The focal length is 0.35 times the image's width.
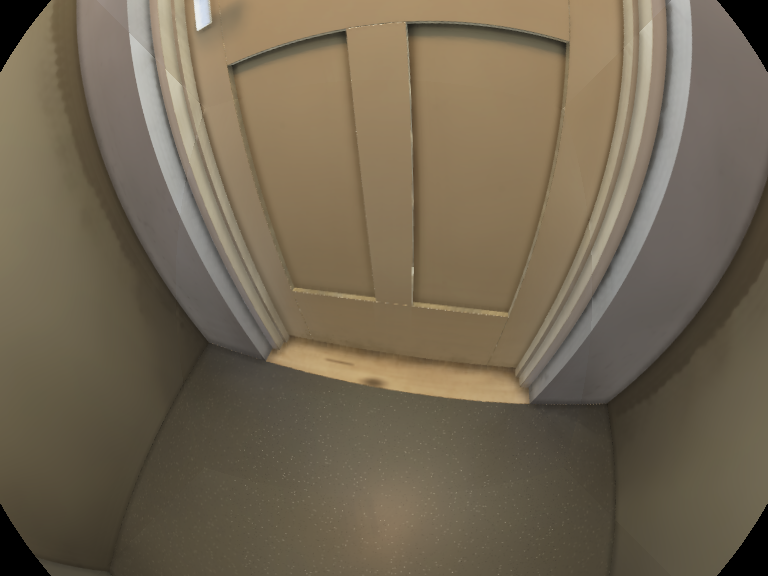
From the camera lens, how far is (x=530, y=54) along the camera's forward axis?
0.24m

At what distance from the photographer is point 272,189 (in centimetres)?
50.6

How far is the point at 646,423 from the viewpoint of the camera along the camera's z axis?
375 millimetres

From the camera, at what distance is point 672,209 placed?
0.672 feet

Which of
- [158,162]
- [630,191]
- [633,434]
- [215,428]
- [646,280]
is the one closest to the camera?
[630,191]

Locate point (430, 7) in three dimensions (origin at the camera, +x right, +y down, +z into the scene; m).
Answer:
(0.065, -0.389, 0.215)

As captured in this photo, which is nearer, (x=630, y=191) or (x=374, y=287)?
(x=630, y=191)

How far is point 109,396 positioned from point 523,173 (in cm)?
115.1

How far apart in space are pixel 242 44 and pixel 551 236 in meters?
0.67

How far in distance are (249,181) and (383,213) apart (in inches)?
11.78

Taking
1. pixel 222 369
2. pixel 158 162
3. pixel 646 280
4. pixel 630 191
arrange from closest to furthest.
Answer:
pixel 630 191 < pixel 646 280 < pixel 158 162 < pixel 222 369

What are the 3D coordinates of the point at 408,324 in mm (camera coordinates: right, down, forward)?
(64, 96, 690)

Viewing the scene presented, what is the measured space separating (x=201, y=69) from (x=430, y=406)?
0.98 metres

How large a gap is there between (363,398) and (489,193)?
0.61 meters

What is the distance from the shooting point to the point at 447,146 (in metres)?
0.38

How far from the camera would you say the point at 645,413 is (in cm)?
39.2

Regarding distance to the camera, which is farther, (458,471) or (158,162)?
(458,471)

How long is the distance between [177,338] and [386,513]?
2.783 ft

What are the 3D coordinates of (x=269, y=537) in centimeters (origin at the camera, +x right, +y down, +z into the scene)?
(-28.7, 62.5, 40.9)

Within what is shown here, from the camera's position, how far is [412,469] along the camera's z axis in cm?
55.5

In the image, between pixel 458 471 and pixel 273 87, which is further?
pixel 458 471

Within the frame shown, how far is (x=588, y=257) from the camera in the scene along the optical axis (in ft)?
1.29

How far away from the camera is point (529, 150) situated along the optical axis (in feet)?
1.13
